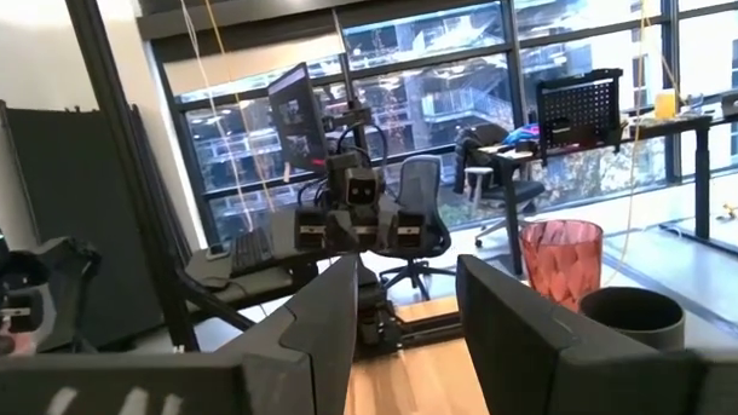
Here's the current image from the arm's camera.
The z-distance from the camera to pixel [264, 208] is 390 cm.
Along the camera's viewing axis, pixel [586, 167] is 364 cm out.
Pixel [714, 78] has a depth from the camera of 369 cm.
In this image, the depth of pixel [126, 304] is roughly 291 cm.
